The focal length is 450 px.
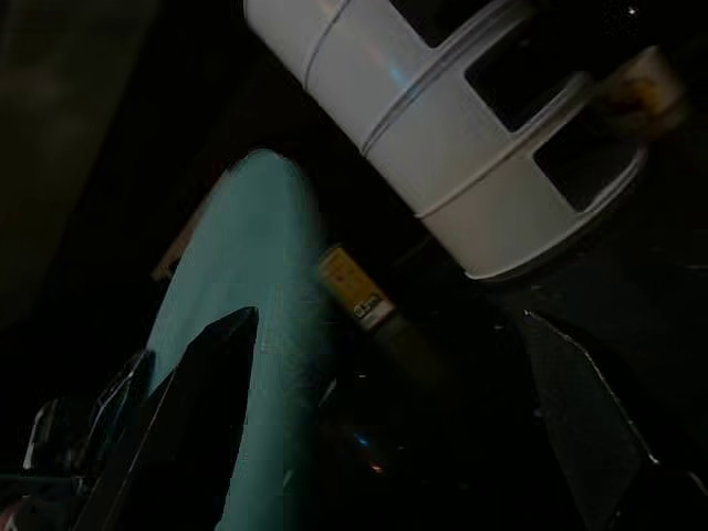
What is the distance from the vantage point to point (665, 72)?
0.511m

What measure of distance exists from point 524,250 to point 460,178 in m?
0.096

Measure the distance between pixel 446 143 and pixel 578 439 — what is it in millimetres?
379

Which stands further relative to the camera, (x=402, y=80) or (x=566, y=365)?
(x=402, y=80)

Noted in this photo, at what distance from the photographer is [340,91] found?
44.2cm

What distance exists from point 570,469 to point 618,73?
0.561 metres

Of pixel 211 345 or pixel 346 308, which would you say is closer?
pixel 211 345

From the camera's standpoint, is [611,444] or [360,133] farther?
[360,133]

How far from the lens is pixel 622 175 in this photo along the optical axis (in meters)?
0.436

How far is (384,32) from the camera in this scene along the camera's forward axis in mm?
416

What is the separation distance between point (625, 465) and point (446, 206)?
401mm

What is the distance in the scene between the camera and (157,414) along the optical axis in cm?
7.2

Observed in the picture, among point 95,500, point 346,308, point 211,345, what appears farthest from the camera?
point 346,308

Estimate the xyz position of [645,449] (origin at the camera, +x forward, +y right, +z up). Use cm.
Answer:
(6.7, 4.4, -2.9)

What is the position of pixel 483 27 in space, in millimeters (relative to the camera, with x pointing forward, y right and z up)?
(421, 122, 218)

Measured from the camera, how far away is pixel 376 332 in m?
0.713

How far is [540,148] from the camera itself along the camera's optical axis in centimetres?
44.5

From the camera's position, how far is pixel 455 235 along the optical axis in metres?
0.472

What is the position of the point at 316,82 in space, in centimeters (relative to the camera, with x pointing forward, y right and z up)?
(45.0, -3.8, 17.7)

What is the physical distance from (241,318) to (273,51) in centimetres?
43.9

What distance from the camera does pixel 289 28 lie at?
0.438m

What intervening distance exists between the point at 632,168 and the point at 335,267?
17.19 inches

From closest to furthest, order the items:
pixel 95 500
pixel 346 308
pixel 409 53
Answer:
1. pixel 95 500
2. pixel 409 53
3. pixel 346 308
